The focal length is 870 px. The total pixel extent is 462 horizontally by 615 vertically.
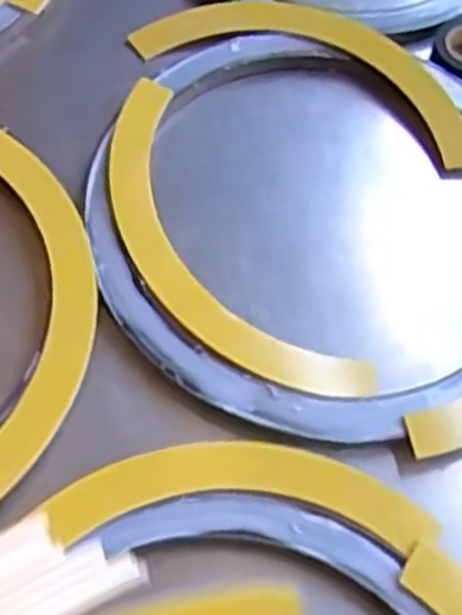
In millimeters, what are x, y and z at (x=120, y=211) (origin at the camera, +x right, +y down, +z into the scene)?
(-76, -66, 592)

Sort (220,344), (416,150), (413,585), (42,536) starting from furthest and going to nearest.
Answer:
(416,150) → (220,344) → (413,585) → (42,536)

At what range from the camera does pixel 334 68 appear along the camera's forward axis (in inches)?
26.94

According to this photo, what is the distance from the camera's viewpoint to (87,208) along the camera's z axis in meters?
0.596

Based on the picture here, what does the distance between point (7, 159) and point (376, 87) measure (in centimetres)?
29.2

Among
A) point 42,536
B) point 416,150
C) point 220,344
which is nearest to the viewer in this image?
point 42,536

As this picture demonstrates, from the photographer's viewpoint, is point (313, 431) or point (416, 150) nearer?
point (313, 431)

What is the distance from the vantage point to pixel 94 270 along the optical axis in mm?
565

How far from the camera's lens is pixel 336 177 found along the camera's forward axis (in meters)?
0.648

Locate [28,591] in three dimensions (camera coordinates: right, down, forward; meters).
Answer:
(-0.068, 0.094, 0.300)

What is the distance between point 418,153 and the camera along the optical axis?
2.157ft

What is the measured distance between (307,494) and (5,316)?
22.1 cm

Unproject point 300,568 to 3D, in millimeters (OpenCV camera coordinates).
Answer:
(39, 145, 500)

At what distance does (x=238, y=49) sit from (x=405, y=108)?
0.141 m

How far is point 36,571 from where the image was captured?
0.995 ft

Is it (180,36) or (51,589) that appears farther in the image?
(180,36)

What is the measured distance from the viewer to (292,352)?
0.559 meters

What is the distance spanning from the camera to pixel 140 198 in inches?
23.49

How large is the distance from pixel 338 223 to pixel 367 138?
8.3 centimetres

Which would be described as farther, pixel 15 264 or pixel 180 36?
pixel 180 36

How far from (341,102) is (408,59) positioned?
6.9cm

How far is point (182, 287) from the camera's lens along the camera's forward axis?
22.39 inches

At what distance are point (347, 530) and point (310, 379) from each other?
95mm
